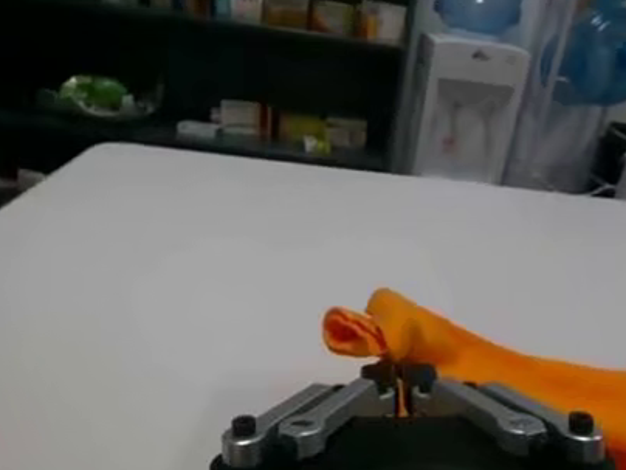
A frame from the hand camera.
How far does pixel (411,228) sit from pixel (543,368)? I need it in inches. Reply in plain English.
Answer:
approx 9.3 inches
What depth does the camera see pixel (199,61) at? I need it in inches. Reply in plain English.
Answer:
Estimated at 73.4 inches.
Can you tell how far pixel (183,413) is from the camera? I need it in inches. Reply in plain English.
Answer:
The camera is 10.8 inches from pixel (183,413).
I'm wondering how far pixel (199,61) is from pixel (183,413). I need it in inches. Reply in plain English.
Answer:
Best guess: 69.7 inches.
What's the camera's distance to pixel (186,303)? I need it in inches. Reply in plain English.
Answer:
Roughly 14.3 inches from the viewpoint.
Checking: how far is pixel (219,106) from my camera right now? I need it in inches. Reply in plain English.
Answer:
Roughly 75.3 inches from the viewpoint.
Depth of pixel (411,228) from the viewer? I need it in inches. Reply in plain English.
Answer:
19.5 inches.
